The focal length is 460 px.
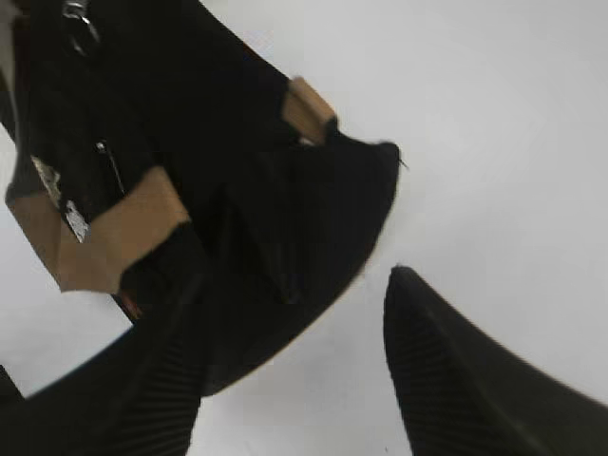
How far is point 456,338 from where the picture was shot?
0.280ft

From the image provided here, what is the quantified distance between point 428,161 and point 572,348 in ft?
0.62

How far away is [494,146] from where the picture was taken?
43.0 centimetres

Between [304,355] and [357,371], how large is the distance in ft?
0.14

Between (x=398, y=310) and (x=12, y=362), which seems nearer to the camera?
(x=398, y=310)

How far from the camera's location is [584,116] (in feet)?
1.48

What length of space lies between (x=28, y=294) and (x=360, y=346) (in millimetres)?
249

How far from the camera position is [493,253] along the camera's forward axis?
15.39 inches

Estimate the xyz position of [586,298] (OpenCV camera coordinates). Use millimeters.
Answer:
(229, 72, 383)

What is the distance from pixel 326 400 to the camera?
0.34m

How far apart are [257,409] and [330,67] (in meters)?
0.31

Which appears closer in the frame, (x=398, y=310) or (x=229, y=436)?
(x=398, y=310)

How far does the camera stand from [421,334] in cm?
9.3

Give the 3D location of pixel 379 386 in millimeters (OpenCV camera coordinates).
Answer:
(54, 129, 345)

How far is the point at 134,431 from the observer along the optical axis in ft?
0.22

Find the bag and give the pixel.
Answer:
(286, 190)

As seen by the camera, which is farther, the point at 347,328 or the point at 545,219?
the point at 545,219

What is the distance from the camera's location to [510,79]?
46.0 cm
